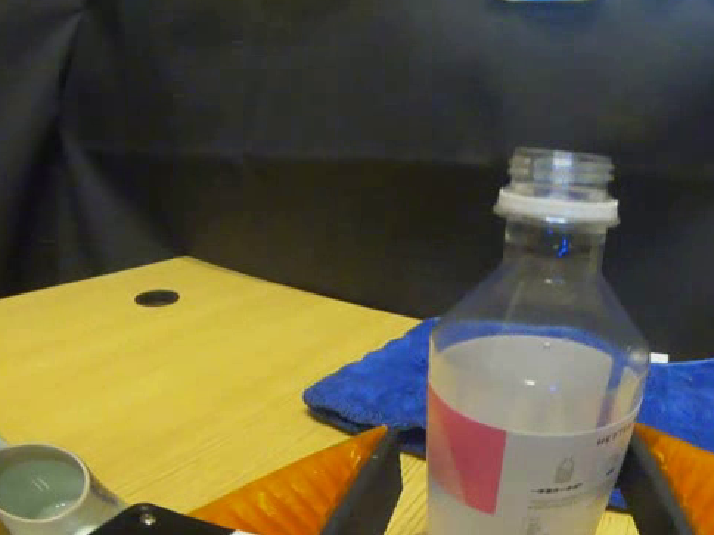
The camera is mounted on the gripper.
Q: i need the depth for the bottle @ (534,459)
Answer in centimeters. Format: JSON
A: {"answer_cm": 9.6}
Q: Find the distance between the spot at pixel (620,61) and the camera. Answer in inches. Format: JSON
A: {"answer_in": 12.5}
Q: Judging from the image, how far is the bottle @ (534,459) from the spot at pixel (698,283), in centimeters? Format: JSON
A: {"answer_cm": 34.6}
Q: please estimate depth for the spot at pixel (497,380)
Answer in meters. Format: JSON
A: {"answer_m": 0.098}
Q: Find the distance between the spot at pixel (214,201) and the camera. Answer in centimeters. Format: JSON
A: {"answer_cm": 64.4}
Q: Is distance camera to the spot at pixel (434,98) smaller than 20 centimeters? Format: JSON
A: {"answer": false}
